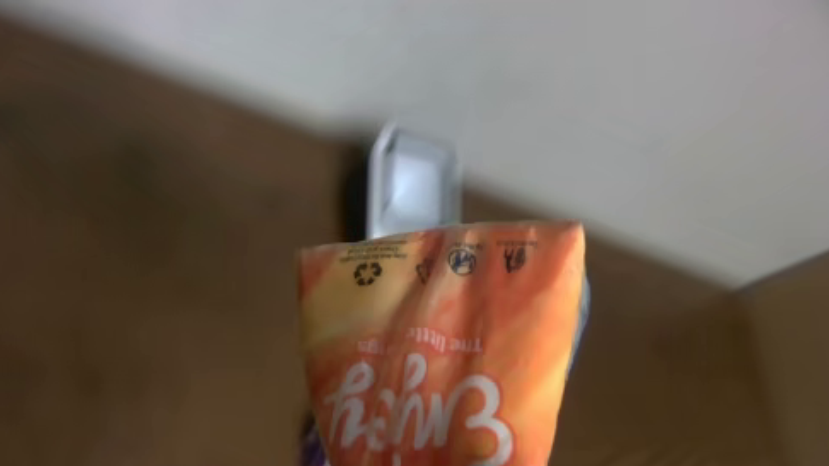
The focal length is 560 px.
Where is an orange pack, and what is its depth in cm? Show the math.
Location: (437, 308)
Edge pixels: (316, 417), (555, 417)
Span in the image = 555 - 316 = 239 px
True span ≈ 3.4 cm
Depth = focal length * true span / span in the image = 560 * 3.4 / 239 = 8.0 cm
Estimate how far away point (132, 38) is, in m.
0.440
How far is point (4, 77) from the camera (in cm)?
39.4
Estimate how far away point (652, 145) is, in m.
0.615
